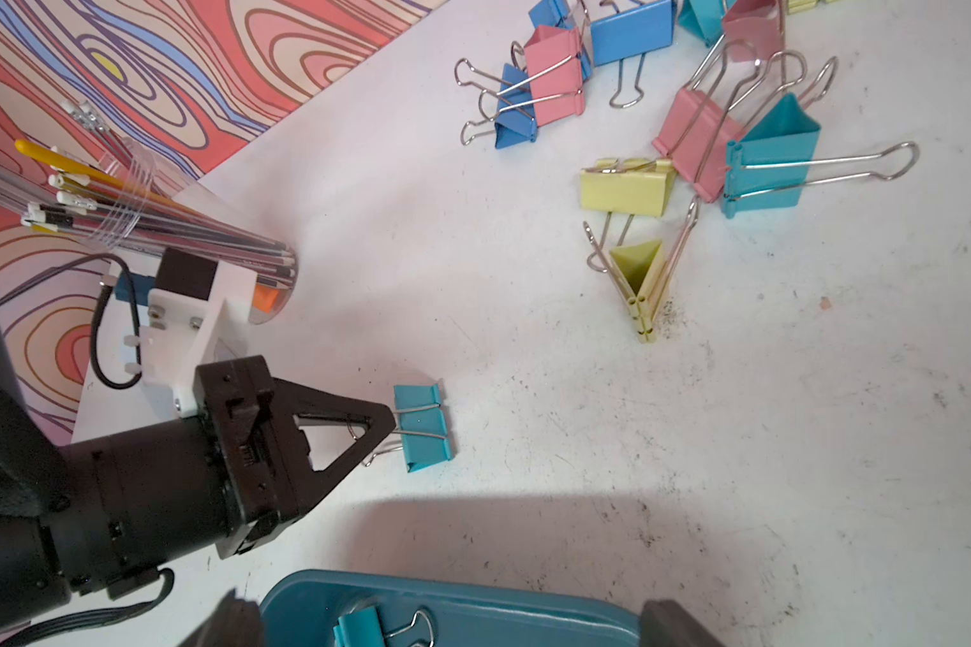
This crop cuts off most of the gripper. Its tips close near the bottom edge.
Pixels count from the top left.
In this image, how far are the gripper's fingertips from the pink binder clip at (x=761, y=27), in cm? 32.9 cm
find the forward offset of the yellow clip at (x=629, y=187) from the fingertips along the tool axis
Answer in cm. 22.4 cm
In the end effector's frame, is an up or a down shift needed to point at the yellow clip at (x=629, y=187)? Up
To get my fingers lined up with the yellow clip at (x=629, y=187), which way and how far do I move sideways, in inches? Right 4.0 in
